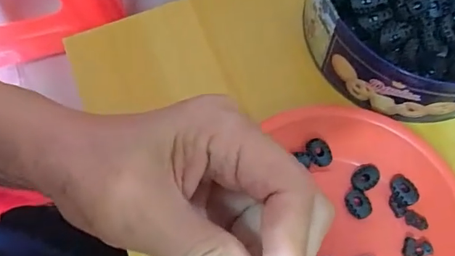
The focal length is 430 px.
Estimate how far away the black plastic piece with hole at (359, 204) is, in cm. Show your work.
Edge pixels: (358, 190), (358, 219)
Actual size ≈ 2.2 cm
Apparent size = 219 - 190 = 29 px
Depth = focal length × actual size / apparent size = 430 × 2.2 / 29 = 32.6 cm
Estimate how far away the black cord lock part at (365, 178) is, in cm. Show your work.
Edge pixels: (350, 178), (379, 178)
Actual size ≈ 2.2 cm
Apparent size = 379 - 350 = 29 px
Depth = focal length × actual size / apparent size = 430 × 2.2 / 29 = 32.6 cm
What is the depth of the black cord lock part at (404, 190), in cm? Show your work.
Edge pixels: (404, 176), (404, 205)
Actual size ≈ 2.2 cm
Apparent size = 205 - 176 = 29 px
Depth = focal length × actual size / apparent size = 430 × 2.2 / 29 = 32.6 cm
